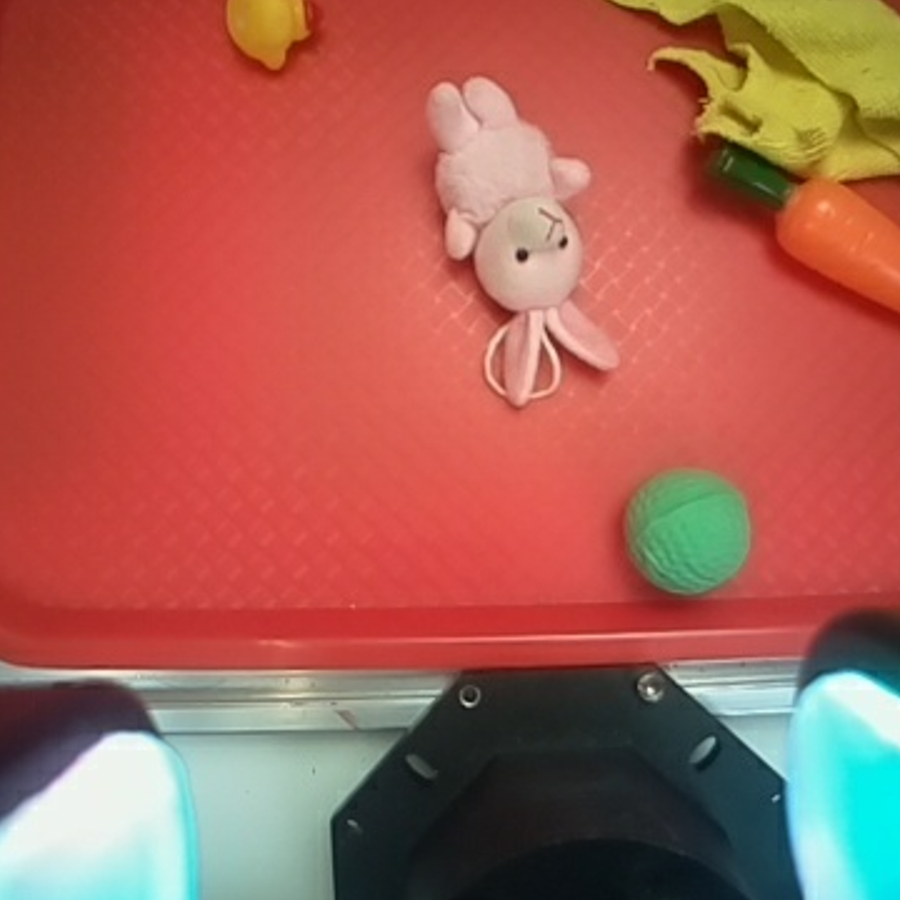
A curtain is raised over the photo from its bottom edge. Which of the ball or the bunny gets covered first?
The ball.
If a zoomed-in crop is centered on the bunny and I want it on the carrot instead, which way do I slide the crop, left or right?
Right.
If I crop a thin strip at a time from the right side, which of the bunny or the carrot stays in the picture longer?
The bunny.
